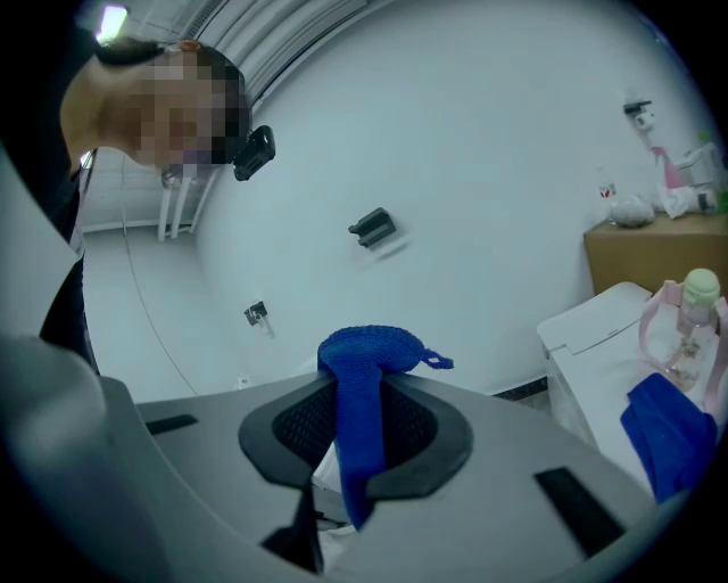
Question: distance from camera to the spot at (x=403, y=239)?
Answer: 71.7 centimeters

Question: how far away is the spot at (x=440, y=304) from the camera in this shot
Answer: 69.8 centimeters

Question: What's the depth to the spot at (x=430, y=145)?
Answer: 57.5 centimeters

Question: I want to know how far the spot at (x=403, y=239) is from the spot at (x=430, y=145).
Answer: 43.2 centimeters

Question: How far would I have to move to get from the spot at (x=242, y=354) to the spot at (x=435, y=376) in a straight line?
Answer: 200.2 centimeters

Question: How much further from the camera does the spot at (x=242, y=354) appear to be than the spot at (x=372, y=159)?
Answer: 99.4 centimeters

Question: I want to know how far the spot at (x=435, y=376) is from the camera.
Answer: 77.3 centimeters

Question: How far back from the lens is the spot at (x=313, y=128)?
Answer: 78.3 centimeters

